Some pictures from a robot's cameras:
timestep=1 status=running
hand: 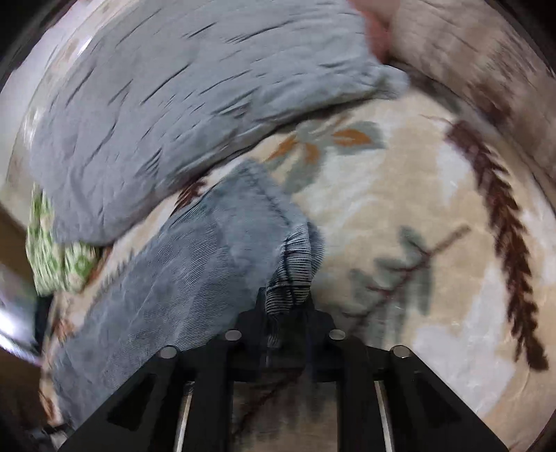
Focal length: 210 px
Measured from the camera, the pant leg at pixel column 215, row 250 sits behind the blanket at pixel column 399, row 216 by 3.0 centimeters.
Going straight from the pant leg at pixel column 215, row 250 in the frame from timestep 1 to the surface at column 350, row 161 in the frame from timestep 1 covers 14.1 centimeters.
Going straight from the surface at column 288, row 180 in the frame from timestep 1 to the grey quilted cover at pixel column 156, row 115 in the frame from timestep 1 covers 17.6 centimeters.
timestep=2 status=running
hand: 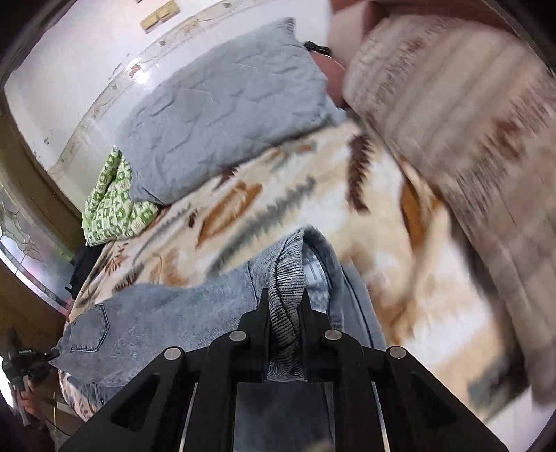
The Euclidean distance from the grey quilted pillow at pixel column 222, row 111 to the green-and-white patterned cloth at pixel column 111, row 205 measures 49.6 centimeters.
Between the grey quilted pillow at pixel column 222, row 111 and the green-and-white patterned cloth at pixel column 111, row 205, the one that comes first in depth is the grey quilted pillow.
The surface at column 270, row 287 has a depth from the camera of 10.8 centimeters.
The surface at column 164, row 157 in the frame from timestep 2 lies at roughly 49.1 centimeters from the camera.
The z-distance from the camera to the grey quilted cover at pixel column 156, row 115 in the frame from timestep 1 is 18.7 centimeters.
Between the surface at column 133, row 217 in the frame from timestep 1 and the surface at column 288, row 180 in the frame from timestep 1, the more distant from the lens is the surface at column 133, row 217 in the frame from timestep 1.
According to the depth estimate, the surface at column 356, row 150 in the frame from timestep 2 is 36.0 centimeters from the camera.
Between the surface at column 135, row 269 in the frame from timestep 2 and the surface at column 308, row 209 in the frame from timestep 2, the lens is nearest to the surface at column 308, row 209 in the frame from timestep 2.
